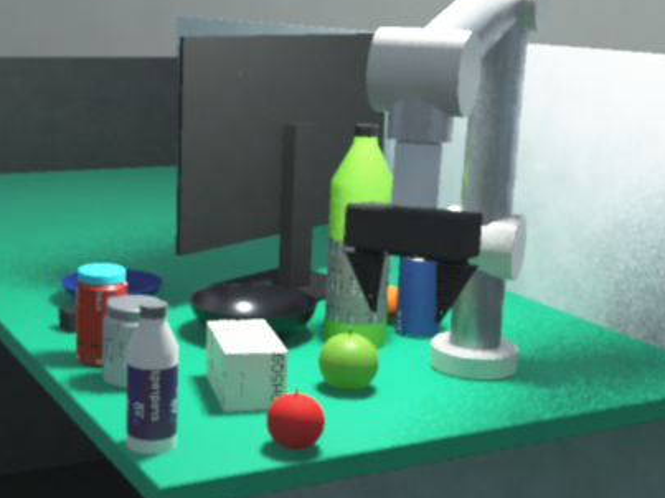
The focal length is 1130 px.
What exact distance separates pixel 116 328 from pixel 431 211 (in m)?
0.44

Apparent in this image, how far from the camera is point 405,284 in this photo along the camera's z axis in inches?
64.63

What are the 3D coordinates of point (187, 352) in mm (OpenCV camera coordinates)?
(-199, 142, 1534)

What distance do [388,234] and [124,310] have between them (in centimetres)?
36.8

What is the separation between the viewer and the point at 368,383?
1.41 metres

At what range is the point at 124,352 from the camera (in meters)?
1.36

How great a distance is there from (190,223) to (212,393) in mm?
360

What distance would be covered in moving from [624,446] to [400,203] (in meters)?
0.77

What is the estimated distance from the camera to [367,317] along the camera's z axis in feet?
5.15

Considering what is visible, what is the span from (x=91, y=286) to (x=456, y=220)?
1.724 ft

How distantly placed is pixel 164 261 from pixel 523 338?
27.27 inches

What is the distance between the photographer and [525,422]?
4.436 ft

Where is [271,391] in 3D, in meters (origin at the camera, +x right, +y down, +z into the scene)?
(-0.072, 0.169, 1.333)

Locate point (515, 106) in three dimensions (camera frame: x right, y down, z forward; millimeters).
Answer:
(228, -179, 1441)

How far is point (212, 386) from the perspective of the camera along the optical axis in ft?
4.60

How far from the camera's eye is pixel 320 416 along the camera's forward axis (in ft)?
3.99

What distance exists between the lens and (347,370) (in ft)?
4.54

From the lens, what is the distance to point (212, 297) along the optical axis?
5.478 feet
